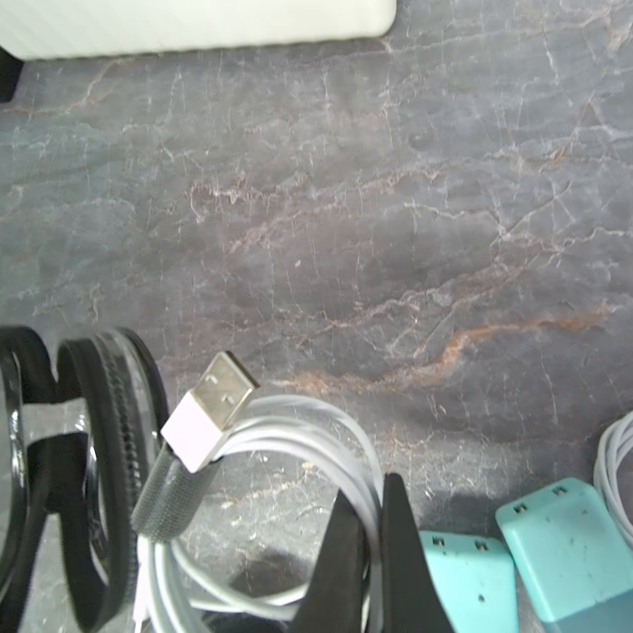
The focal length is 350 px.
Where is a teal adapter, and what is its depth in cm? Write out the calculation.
Pixel: (581, 572)
Endpoints: (526, 590), (626, 545)
Size in the image = sqrt((626 - 526)^2 + (590 - 545)^2) = 110 px
Actual size ≈ 4.0 cm
Depth = focal length * actual size / size in the image = 350 * 4.0 / 110 = 12.7 cm
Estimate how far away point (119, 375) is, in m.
0.127
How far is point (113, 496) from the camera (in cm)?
11.7
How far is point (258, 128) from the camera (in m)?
0.238
